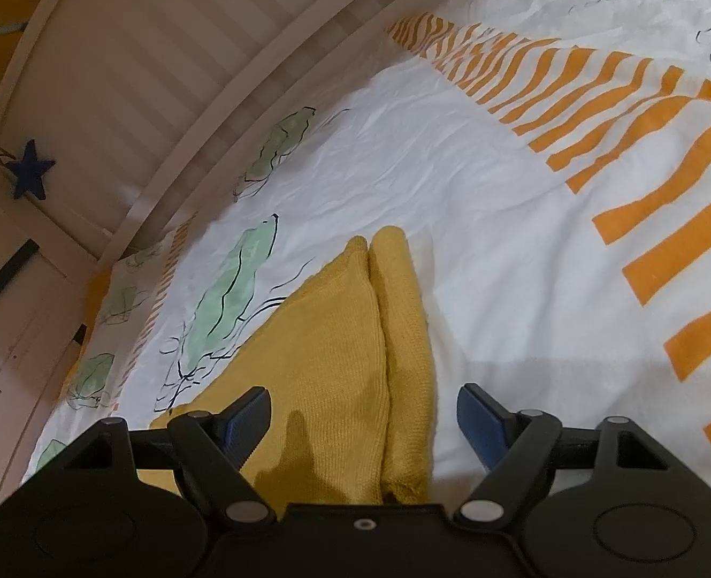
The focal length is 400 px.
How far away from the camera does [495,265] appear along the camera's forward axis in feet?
0.53

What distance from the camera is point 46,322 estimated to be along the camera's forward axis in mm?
1064

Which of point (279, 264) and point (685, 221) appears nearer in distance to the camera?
point (685, 221)

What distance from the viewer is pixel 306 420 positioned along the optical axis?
16.2 centimetres

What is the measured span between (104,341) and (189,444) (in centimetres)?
105.4

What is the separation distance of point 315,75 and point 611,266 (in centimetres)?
104.7

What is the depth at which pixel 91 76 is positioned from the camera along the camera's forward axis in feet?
3.12

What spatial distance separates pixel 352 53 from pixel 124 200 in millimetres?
914

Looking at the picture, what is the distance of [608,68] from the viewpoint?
0.17 m

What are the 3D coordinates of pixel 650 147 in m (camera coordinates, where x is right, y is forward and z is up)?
(0.119, 0.122, 0.059)

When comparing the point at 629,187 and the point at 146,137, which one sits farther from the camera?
the point at 146,137

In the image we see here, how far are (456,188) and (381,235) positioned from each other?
2.11 inches

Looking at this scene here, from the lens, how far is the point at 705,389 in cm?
6.8

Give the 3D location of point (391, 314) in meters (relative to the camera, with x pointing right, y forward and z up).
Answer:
(0.016, 0.174, -0.011)

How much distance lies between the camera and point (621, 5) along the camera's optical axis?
21.2cm

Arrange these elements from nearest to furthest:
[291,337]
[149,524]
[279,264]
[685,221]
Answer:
[149,524] < [685,221] < [291,337] < [279,264]

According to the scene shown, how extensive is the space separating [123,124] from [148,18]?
36.3 centimetres

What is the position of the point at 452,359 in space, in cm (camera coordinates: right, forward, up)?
(3.7, 14.7, -2.7)

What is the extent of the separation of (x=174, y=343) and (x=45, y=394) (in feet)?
2.59

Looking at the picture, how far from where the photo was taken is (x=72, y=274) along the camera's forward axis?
4.050 ft

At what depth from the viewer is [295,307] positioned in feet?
0.78

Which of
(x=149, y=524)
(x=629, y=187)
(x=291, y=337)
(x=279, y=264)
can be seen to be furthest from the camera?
(x=279, y=264)

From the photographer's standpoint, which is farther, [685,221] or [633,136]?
[633,136]
